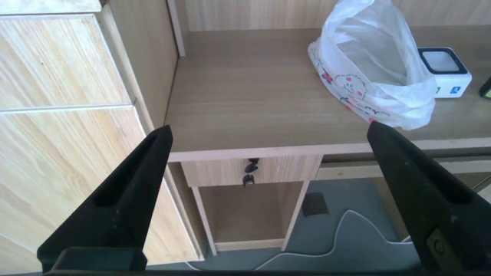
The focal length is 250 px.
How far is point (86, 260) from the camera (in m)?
0.065
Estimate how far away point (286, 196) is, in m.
0.865
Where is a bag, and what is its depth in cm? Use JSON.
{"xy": [365, 87], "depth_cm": 47.2}
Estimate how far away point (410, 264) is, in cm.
100.9
